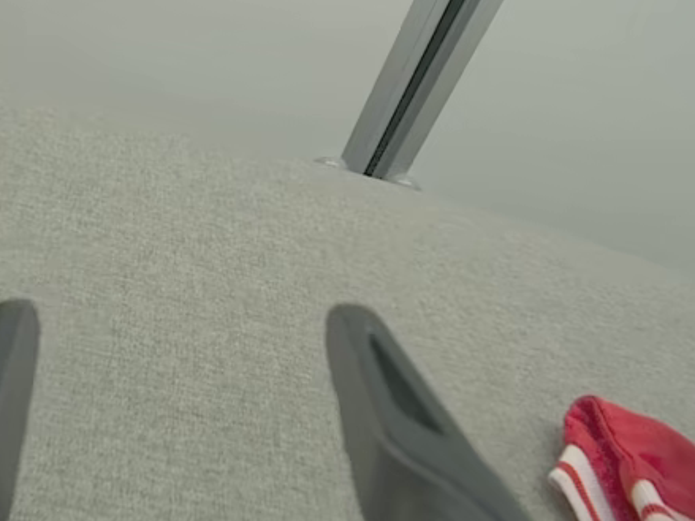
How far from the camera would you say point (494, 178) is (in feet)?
2.61

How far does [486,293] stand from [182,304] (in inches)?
5.60

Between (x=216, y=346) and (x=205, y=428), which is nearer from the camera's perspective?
(x=205, y=428)

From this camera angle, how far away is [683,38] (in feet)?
2.42

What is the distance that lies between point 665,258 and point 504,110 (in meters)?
0.26

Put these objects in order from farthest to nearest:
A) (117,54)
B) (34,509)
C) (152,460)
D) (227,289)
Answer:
(117,54), (227,289), (152,460), (34,509)

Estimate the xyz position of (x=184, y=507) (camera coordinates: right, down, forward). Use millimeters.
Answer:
(-42, 64, 195)

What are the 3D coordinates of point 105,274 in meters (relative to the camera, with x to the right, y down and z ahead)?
(-0.082, 0.005, 0.256)

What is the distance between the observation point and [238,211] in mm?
328

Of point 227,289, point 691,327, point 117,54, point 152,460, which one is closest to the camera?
point 152,460

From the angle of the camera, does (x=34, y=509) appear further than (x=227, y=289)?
No

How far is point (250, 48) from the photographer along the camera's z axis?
0.67 meters

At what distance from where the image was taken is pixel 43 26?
2.071 ft

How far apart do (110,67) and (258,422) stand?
1.690 feet

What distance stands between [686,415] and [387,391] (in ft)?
0.89

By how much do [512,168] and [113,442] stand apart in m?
0.64

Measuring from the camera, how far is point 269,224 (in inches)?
12.91

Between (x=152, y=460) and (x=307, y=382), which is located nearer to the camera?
(x=152, y=460)

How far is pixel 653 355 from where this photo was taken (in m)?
0.36

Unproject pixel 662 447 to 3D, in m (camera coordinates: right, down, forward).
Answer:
(0.096, 0.058, 0.259)

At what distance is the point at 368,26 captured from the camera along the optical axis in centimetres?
67.7

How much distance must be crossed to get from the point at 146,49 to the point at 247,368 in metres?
0.48

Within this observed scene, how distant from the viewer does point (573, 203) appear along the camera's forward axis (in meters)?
0.82
